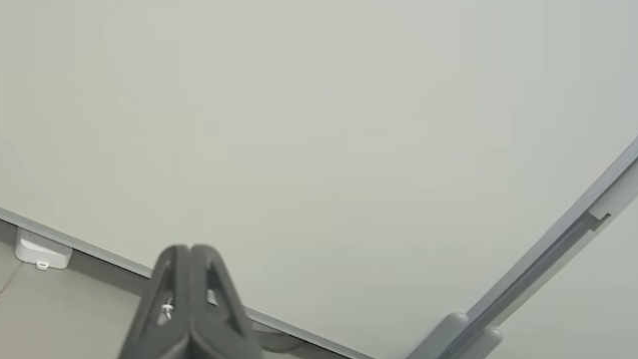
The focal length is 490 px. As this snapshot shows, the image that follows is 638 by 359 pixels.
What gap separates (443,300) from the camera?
0.910 meters

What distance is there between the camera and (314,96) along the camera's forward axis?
71.3cm

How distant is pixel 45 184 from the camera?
69.5 cm

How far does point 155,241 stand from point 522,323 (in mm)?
672

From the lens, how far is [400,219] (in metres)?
0.821

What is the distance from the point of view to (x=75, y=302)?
0.724 metres

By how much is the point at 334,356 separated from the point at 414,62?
2.003 feet

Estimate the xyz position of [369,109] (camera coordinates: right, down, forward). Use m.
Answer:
(0.067, -0.097, 0.734)

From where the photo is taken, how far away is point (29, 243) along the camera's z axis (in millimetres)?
735

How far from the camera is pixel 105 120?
0.671 meters

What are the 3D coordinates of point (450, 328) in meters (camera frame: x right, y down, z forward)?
(0.233, 0.270, 0.934)

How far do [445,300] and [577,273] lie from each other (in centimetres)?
21.6

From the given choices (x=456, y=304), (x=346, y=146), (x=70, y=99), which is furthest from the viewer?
(x=456, y=304)

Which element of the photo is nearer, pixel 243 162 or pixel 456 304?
pixel 243 162

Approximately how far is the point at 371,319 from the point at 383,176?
0.932ft

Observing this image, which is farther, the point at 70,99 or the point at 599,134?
the point at 599,134

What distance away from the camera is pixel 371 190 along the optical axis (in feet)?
2.592

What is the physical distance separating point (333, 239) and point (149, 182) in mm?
311

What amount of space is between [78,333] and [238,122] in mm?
406

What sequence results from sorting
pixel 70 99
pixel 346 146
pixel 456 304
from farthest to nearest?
pixel 456 304
pixel 346 146
pixel 70 99

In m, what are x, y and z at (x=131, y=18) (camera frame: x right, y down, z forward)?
(-0.242, -0.213, 0.624)

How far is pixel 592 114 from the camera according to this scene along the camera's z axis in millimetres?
793
